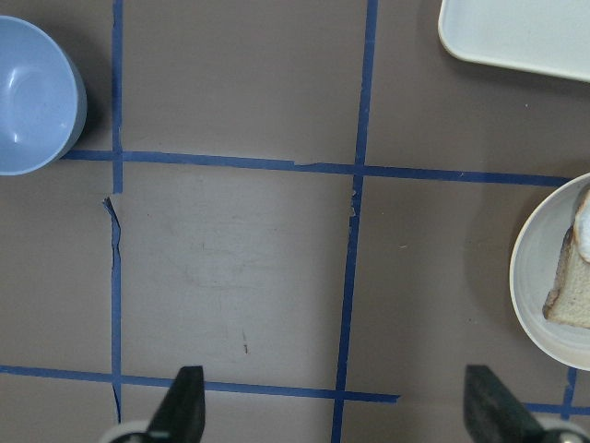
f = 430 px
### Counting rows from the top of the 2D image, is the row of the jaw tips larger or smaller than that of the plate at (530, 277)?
larger

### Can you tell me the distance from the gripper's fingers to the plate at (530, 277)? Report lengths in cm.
34.3 centimetres

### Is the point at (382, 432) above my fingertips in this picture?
no

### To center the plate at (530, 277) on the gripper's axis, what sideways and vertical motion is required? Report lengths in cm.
right 21.7 centimetres, then down 2.6 centimetres

